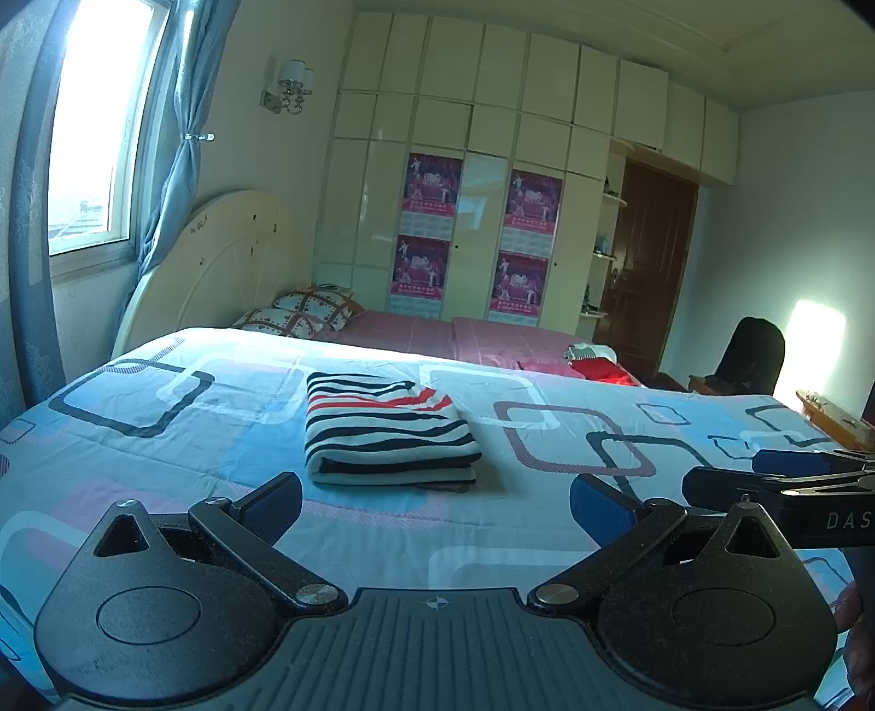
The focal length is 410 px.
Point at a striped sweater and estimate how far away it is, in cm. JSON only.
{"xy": [372, 430], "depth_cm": 52.8}
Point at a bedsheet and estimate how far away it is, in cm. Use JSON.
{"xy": [198, 413], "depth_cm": 56.7}
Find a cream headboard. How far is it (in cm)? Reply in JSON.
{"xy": [238, 252], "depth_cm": 161.6}
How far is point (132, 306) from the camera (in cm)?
97.5
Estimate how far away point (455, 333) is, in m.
2.27
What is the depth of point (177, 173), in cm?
98.8
